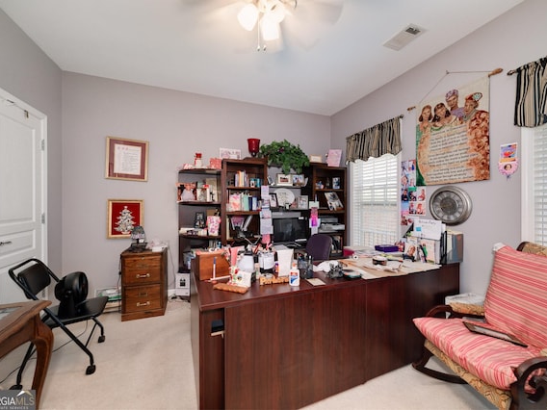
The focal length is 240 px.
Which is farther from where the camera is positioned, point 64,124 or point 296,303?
point 64,124

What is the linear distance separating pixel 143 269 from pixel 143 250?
248mm

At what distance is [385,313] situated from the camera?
1.81m

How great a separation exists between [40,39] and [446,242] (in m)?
4.31

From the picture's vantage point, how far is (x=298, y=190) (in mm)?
3986

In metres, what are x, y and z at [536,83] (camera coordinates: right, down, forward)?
(1.95, -0.90, 1.69)

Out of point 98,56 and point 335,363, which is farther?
point 98,56

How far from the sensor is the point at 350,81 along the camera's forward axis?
3.04 m

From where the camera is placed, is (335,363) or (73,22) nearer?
(335,363)

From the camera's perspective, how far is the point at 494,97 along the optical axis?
6.50ft

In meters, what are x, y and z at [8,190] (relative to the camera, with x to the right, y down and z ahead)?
(-2.25, -0.13, 2.14)

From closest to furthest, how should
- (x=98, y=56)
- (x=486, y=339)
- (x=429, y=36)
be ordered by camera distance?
1. (x=486, y=339)
2. (x=429, y=36)
3. (x=98, y=56)

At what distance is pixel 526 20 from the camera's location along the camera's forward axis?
1764 mm

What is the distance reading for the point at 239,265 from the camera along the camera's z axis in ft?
5.46

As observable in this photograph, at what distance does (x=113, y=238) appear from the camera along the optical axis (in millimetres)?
3189

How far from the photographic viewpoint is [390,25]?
2.06 metres

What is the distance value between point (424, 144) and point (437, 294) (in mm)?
1560

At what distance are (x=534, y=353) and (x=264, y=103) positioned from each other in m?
3.88

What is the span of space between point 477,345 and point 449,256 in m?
0.87

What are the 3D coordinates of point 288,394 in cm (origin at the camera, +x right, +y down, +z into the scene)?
(10, 118, 149)

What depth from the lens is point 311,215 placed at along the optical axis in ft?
11.8

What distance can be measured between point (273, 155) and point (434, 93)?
79.3 inches

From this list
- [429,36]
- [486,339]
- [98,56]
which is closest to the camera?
[486,339]
